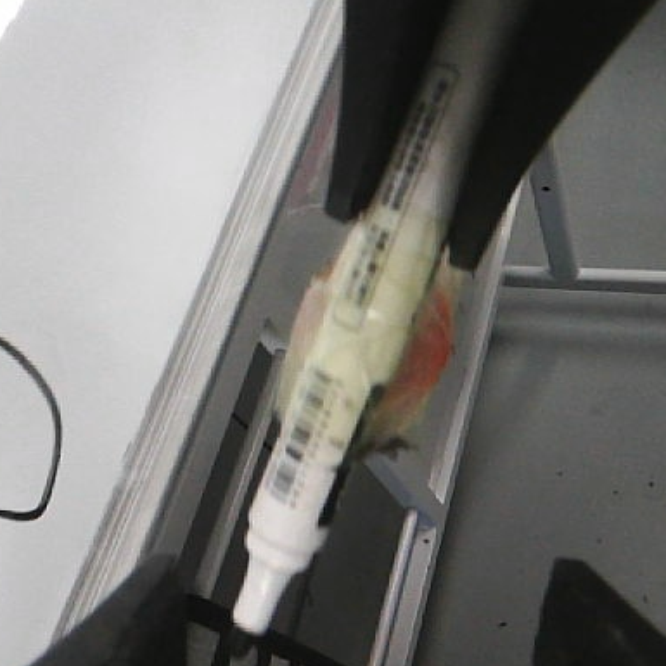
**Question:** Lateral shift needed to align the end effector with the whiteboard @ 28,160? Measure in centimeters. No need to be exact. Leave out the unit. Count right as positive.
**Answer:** -12

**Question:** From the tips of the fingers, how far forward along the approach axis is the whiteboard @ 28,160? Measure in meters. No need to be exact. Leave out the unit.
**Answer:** 0.22

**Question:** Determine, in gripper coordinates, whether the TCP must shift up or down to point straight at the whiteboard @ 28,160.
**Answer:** up

